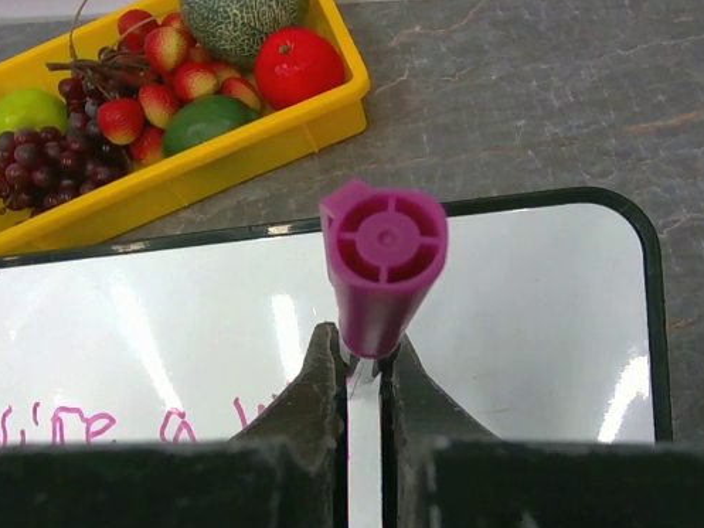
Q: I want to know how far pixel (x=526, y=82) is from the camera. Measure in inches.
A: 18.6 inches.
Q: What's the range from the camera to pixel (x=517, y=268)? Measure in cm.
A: 19.8 centimetres.
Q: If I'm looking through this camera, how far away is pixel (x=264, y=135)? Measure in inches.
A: 17.5 inches.
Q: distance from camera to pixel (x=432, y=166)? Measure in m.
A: 0.457 metres.
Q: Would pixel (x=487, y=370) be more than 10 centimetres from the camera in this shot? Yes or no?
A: Yes.
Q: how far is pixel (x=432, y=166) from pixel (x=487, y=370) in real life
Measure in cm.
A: 28.1 centimetres.
